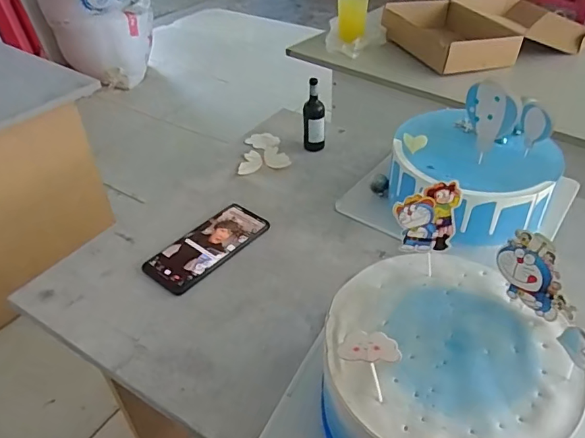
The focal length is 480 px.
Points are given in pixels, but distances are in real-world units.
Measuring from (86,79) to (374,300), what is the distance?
2.915 ft

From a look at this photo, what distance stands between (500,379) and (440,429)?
0.06 metres

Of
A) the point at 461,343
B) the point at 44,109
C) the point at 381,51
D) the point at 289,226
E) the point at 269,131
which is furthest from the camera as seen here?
the point at 381,51

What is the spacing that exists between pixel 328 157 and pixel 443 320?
17.09 inches

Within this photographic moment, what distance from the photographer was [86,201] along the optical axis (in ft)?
3.82

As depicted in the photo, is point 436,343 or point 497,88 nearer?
point 436,343

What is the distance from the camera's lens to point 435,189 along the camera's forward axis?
382 millimetres

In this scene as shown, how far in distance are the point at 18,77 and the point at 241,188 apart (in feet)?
2.14

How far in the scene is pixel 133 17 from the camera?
2.07 metres

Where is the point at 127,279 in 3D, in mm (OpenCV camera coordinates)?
(-195, 72, 585)

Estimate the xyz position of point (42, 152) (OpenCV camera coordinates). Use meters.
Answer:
(-0.525, -0.140, 1.044)

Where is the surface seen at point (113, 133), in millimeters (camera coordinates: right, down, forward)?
(-742, -355, 2049)

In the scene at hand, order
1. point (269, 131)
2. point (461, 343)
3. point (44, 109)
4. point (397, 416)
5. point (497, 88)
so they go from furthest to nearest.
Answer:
1. point (44, 109)
2. point (269, 131)
3. point (497, 88)
4. point (461, 343)
5. point (397, 416)

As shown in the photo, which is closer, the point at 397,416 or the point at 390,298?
the point at 397,416

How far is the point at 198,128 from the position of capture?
202.8cm

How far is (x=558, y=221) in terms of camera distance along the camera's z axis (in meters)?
0.63

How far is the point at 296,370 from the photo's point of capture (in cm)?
48.2

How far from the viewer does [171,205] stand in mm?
699

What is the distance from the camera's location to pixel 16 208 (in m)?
1.06

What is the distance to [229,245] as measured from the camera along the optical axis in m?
0.61

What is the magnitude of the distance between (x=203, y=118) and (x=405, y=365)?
182.4 centimetres

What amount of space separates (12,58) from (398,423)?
111.3cm
